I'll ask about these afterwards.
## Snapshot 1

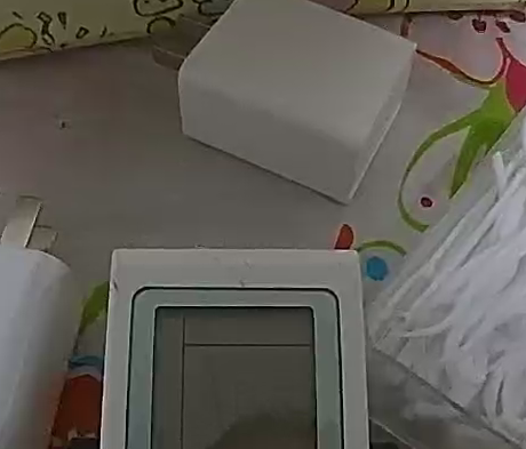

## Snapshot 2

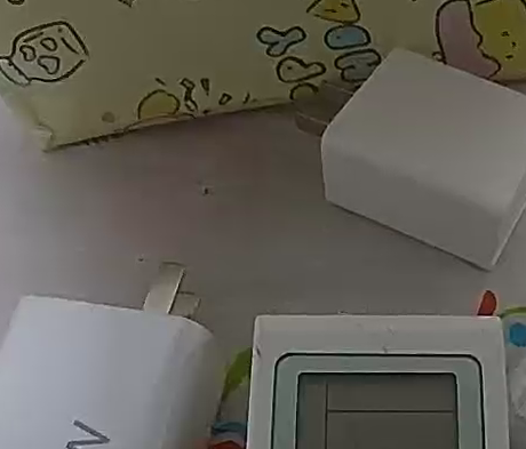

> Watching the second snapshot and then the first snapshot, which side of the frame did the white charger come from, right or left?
right
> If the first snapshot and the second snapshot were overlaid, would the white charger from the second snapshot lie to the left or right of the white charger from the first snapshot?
right
